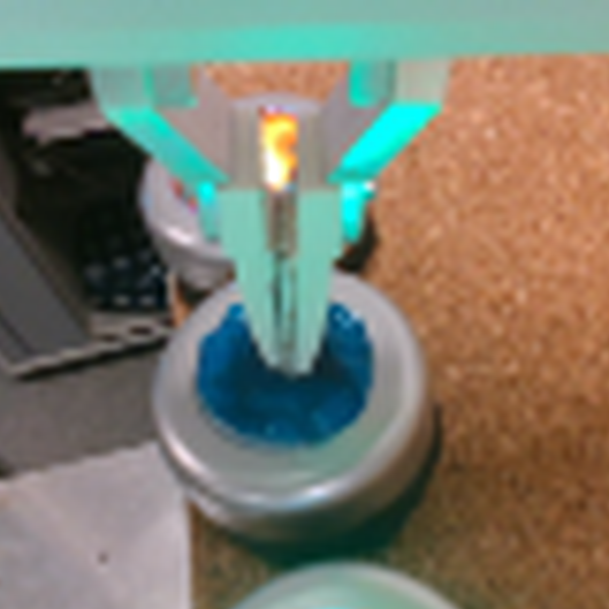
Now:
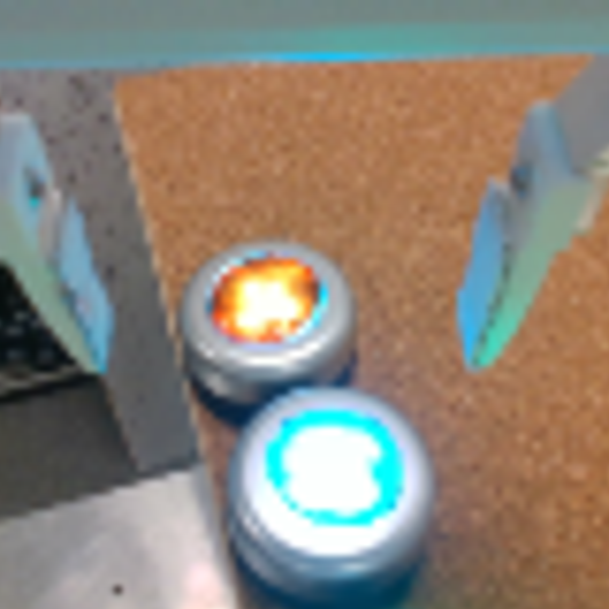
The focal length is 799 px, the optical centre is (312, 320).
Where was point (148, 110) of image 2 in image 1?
out of view
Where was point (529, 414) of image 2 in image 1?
[601, 316]
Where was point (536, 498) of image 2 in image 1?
[596, 426]
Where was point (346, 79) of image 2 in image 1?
out of view
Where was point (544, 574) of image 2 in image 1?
[594, 529]
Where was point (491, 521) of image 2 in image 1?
[526, 454]
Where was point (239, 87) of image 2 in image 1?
out of view
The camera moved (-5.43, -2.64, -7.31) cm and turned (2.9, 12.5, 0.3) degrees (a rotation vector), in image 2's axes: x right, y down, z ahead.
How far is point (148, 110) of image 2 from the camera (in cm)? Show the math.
Same point in image 1: out of view, so can't triangulate
Depth ≈ 44.0 cm
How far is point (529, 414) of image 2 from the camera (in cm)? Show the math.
Same point in image 1: (601, 316)
Lens distortion: small
With the camera's turn undone = (601, 316) rotated by (-2.9, -12.5, -0.3) degrees = (416, 355)
Shift in x = 416 − 529 = -113 px
Pixels from centre = 416 − 312 = 104 px
Depth = (focal length × move right − pixels from centre × move ahead) / shift = (799 × (-5.43) − 104 × (-7.31)) / (-113) = (-4338.57 − (-760.24)) / (-113) = -3578.33 / (-113) = 31.7 cm
